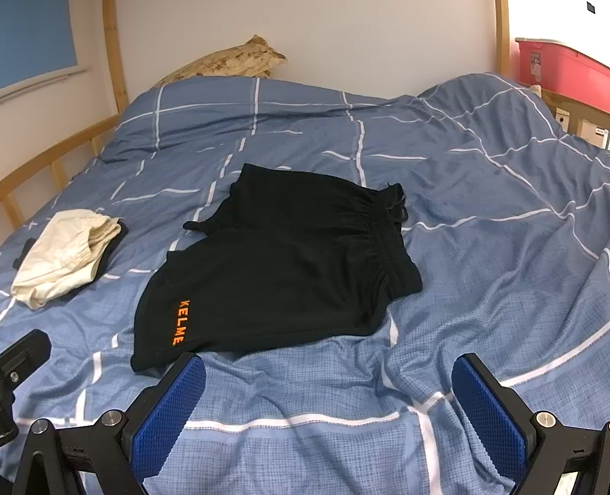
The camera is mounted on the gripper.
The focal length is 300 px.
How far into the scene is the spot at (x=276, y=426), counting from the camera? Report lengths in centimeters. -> Looks like 19.2 centimeters.
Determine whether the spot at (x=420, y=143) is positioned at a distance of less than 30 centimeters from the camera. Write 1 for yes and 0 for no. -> 0
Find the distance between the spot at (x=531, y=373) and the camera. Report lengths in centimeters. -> The camera is 17.5 centimeters from the spot at (x=531, y=373).
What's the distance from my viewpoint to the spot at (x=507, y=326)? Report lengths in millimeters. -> The depth is 221 millimeters.
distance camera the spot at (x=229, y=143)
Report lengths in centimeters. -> Estimated at 78.6 centimeters.
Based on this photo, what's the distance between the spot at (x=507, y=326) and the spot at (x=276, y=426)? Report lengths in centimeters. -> 21.6 centimeters or so.
